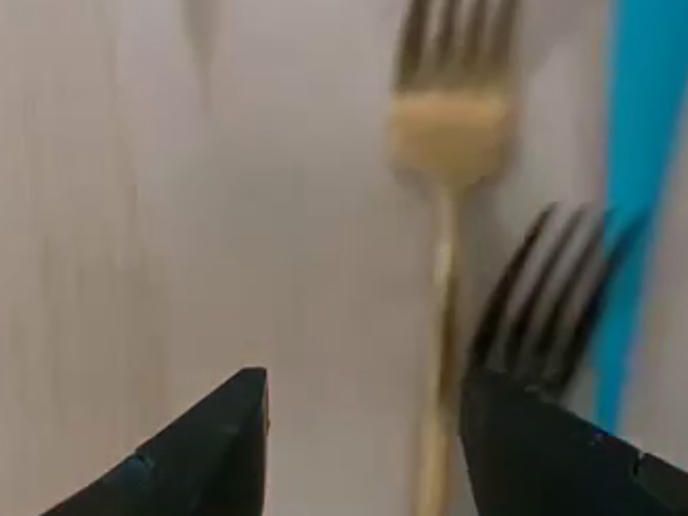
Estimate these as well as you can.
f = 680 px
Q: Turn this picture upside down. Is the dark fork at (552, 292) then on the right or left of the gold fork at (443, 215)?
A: Left
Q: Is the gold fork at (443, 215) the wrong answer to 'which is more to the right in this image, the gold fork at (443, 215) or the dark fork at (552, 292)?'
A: Yes
